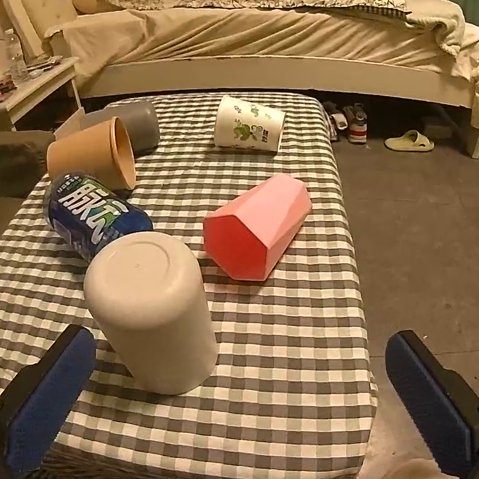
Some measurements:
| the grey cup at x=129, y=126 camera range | 41.7 cm |
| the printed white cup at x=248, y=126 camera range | 40.5 cm |
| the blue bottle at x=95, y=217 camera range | 26.5 cm |
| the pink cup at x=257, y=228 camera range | 25.6 cm |
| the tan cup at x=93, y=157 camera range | 33.8 cm |
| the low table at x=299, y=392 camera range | 21.8 cm |
